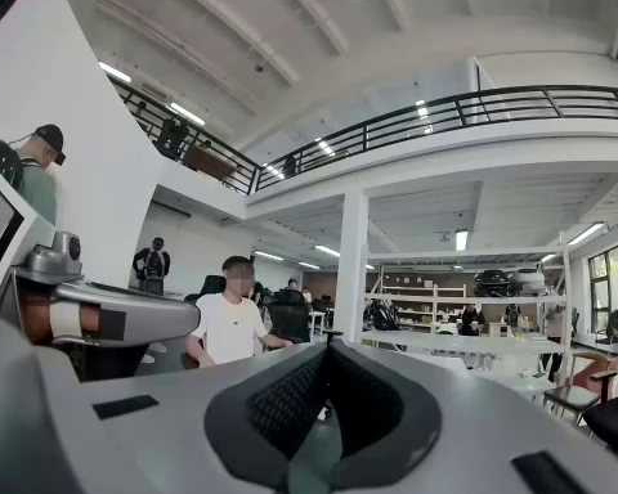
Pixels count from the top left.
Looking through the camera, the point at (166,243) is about 373 centimeters away.
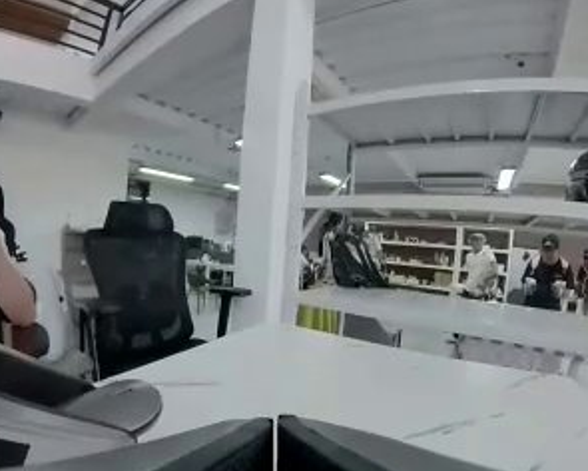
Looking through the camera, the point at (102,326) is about 86 centimeters away.
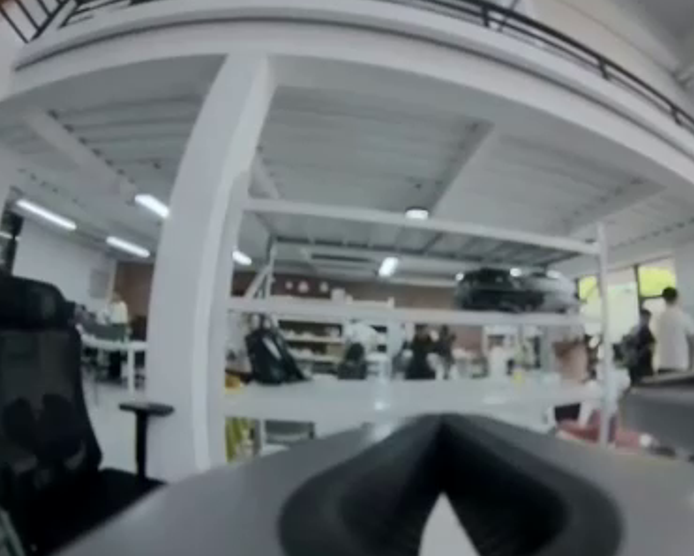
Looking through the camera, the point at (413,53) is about 123 centimeters away.
